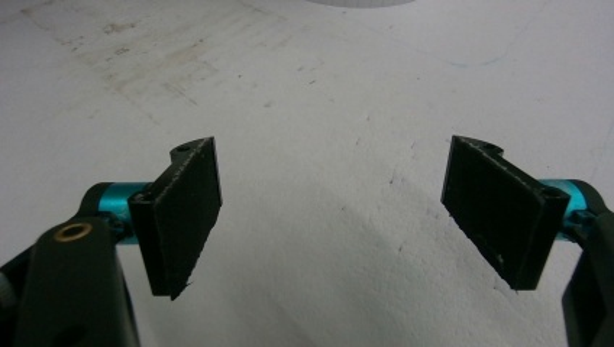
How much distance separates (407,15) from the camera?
239 mm

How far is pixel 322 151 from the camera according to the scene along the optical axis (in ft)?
0.514

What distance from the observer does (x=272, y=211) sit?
0.136m

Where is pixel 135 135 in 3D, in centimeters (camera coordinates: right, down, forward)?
(-8.7, -1.9, 16.0)

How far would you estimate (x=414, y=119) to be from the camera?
17.2cm

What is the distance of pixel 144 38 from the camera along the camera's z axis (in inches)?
8.33

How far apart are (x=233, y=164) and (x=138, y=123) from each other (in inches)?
2.35

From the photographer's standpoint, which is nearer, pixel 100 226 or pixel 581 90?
pixel 100 226

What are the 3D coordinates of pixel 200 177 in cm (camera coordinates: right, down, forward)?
(-3.1, 0.1, 9.2)

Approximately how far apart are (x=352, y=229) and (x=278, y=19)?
0.566 ft

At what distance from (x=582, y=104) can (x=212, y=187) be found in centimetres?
21.4

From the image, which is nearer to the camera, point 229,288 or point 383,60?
point 229,288

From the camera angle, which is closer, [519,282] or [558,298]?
[519,282]

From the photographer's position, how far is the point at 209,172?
0.322ft

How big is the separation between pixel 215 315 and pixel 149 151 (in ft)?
0.286

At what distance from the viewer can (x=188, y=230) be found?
0.273ft

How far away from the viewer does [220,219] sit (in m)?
0.134
